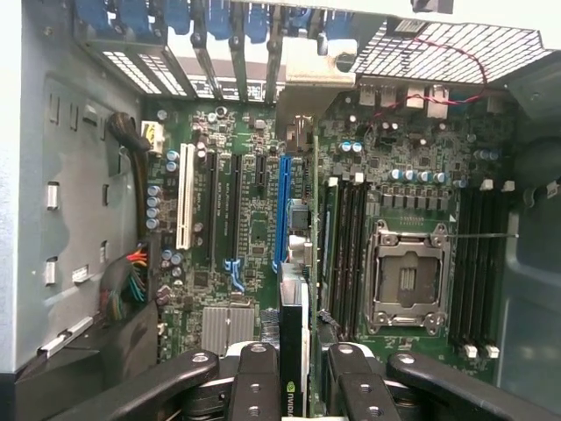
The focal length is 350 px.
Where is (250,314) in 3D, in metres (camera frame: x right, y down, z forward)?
(-0.025, 0.086, 0.298)

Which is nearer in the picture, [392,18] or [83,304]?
[392,18]

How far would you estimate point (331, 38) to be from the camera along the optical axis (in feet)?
0.578

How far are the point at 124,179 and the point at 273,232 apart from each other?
0.416ft

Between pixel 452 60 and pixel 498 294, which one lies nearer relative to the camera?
pixel 452 60

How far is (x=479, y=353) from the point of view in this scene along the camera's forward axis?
303mm

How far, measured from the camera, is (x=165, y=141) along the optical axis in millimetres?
288

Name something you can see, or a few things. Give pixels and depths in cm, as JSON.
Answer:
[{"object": "gpu", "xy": [292, 372], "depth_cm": 12.3}, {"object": "motherboard", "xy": [253, 238], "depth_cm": 29.8}]

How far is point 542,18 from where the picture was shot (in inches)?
5.99

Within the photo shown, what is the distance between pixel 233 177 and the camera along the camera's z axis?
292mm

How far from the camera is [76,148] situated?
192mm

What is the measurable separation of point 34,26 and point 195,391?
0.544 ft

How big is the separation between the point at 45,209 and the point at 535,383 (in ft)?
1.200

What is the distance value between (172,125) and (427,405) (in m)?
0.266

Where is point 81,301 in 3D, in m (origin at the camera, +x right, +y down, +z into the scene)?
(-0.118, 0.052, 0.205)

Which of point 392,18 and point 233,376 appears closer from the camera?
point 233,376

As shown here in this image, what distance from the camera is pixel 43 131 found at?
0.528 ft

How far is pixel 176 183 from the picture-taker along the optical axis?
290 millimetres
